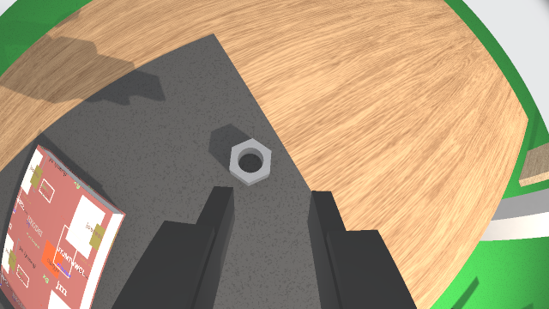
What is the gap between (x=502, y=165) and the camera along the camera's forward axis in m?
0.29

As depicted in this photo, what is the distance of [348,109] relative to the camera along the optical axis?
274 mm

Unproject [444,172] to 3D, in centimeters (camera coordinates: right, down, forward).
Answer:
(24.4, 2.5, 26.8)

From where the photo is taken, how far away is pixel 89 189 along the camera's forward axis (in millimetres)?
203

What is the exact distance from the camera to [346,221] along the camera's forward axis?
0.23 m

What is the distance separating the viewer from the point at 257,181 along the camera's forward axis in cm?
23.2

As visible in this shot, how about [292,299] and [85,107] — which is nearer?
[292,299]

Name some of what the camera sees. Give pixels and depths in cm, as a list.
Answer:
- nut (250, 149): 22.9 cm
- book (57, 238): 16.2 cm

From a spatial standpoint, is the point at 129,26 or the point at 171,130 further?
the point at 129,26

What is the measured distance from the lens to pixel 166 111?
245mm

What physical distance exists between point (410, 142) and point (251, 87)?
219 mm

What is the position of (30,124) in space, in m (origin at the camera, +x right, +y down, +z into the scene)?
(-0.383, -0.048, 0.215)

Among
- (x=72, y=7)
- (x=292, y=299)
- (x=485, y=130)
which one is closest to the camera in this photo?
(x=292, y=299)

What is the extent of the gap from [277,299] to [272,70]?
0.862 ft

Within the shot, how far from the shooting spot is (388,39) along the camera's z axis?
0.33 meters

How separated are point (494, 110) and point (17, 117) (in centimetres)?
91.9

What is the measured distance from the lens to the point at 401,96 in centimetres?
29.3

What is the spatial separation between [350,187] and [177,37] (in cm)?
30.2
